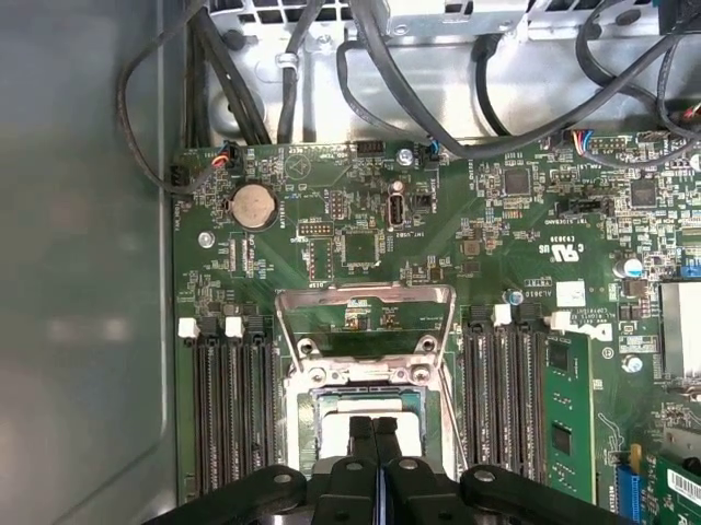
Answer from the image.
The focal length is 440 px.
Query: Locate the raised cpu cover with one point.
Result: (366, 293)
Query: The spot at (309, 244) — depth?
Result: about 20.3 centimetres
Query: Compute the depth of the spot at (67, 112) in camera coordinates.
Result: about 13.7 centimetres
